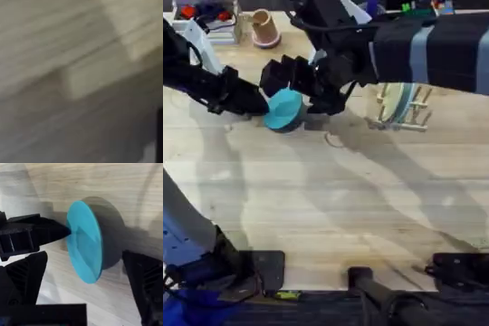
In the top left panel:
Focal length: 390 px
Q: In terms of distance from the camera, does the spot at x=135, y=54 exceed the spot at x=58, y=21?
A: yes
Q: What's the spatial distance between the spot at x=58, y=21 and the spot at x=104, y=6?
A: 0.018 metres
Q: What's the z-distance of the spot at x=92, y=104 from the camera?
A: 0.142 metres
